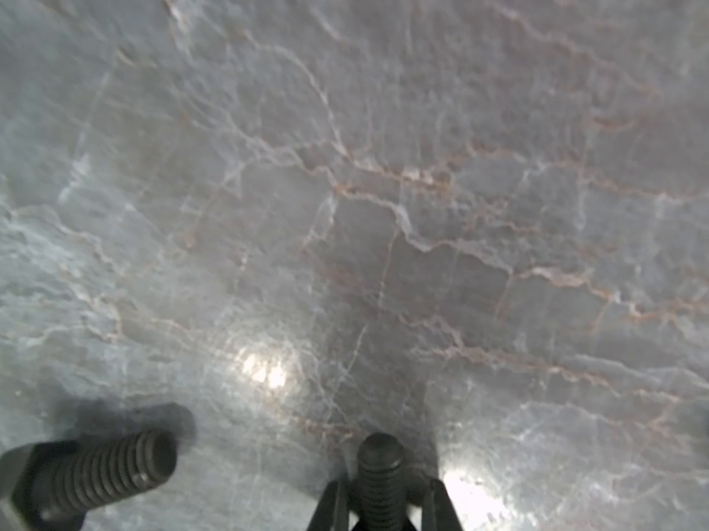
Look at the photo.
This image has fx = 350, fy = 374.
range to the short black screw at <77, 483>: 8 cm
